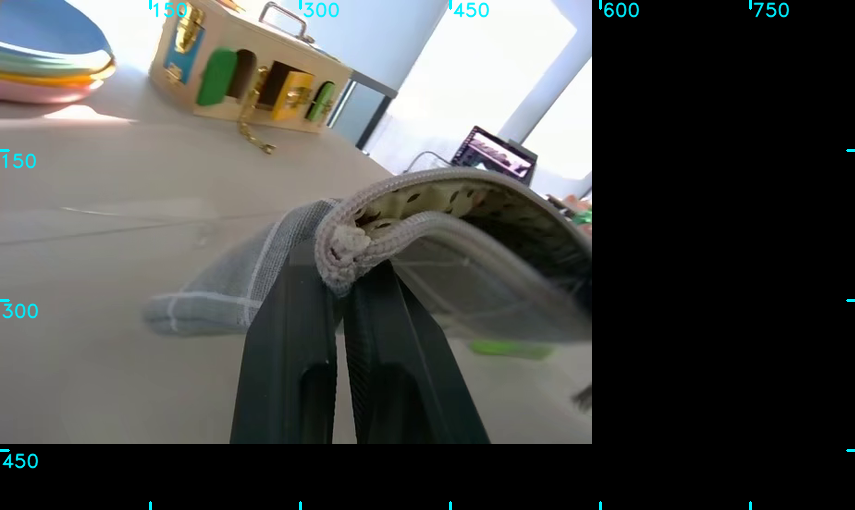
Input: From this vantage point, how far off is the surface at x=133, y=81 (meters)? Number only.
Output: 0.471
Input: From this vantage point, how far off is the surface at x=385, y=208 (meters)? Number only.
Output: 0.078
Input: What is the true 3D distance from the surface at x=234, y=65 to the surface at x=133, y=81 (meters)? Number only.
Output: 0.137
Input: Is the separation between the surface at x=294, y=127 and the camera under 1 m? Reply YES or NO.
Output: YES
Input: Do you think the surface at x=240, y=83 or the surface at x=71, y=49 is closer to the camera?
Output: surface at x=71, y=49
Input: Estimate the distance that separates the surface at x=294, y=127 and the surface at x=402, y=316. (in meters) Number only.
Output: 0.600
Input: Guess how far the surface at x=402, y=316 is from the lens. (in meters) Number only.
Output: 0.064
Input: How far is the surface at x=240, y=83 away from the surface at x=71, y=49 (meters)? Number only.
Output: 0.204
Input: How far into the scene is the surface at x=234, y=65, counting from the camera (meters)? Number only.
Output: 0.448
